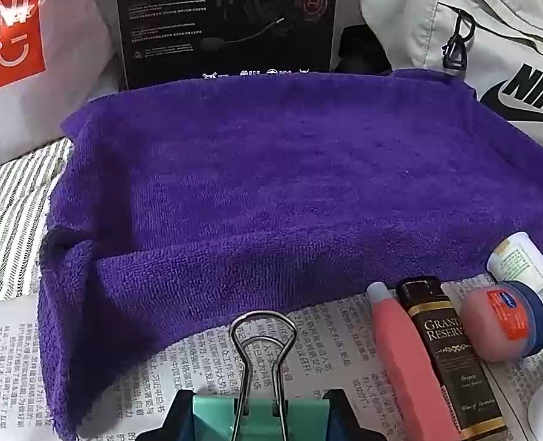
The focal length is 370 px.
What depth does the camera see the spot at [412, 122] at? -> 12 inches.
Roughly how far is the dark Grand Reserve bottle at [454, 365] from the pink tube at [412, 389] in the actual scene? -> 1 inch.
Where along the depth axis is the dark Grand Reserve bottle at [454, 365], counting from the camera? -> 5 inches.
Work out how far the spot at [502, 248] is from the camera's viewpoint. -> 6 inches.
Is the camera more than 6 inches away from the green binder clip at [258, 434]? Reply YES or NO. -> NO.
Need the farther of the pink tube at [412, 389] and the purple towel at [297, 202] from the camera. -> The purple towel.
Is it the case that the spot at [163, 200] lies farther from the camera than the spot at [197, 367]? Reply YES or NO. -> YES.
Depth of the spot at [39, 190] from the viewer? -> 9 inches.
